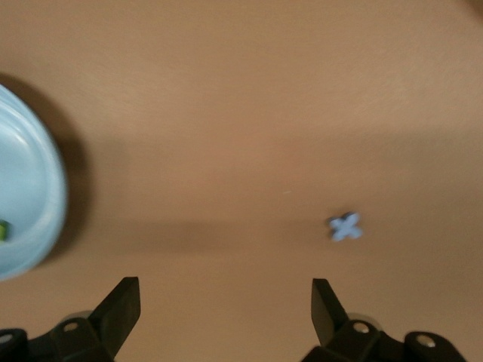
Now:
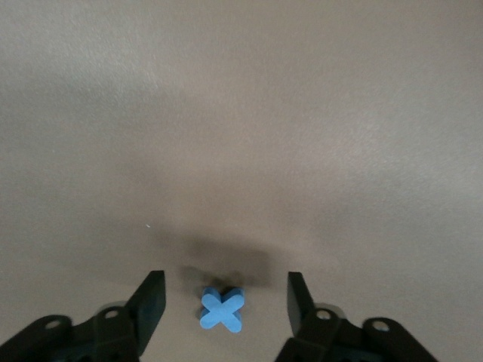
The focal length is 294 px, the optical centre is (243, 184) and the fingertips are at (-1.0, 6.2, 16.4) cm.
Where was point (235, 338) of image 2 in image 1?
[360, 241]
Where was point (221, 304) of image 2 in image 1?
[344, 223]
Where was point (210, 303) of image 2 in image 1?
[336, 225]
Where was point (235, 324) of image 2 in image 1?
[357, 231]
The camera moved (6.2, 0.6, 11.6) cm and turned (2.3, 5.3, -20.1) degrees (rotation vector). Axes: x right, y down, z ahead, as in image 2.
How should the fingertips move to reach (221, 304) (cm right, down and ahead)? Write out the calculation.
In image 1: (344, 223)
Lens distortion: small
Corrected for the turn = (344, 223) rotated by (-2.3, -5.3, 20.1) degrees = (295, 261)
Shift in x = 295 - 221 = 74 px
Pixels from centre = 295 - 243 = 52 px
Depth = (focal length * move right - pixels from centre * move ahead) / shift = (294 * 6.2 - 52 * 11.6) / 74 = (1822.8 - 603.2) / 74 = 1219.6 / 74 = 16.5 cm
Right of the camera = (x - centre x) * depth / focal length = (221 - 243) * 16.5 / 294 = -1.2 cm
Down from the camera = (y - centre y) * depth / focal length = (304 - 184) * 16.5 / 294 = 6.7 cm
Offset = (right, down, depth) - fingertips = (-1.2, 6.7, 16.5) - (-1.0, 6.2, 16.4) = (-0.2, 0.5, 0.1) cm
Would closing now pinch that exact spot? yes
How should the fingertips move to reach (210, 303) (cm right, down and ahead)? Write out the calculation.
In image 1: (336, 225)
Lens distortion: small
Corrected for the turn = (336, 225) rotated by (-2.3, -5.3, 20.1) degrees = (287, 260)
Shift in x = 287 - 210 = 77 px
Pixels from centre = 287 - 243 = 44 px
Depth = (focal length * move right - pixels from centre * move ahead) / shift = (294 * 6.2 - 44 * 11.6) / 77 = (1822.8 - 510.4) / 77 = 1312.4 / 77 = 17.0 cm
Right of the camera = (x - centre x) * depth / focal length = (210 - 243) * 17.0 / 294 = -1.9 cm
Down from the camera = (y - centre y) * depth / focal length = (303 - 184) * 17.0 / 294 = 6.9 cm
Offset = (right, down, depth) - fingertips = (-1.9, 6.9, 17.0) - (-1.0, 6.2, 16.4) = (-0.9, 0.7, 0.6) cm
Would closing now pinch that exact spot? maybe
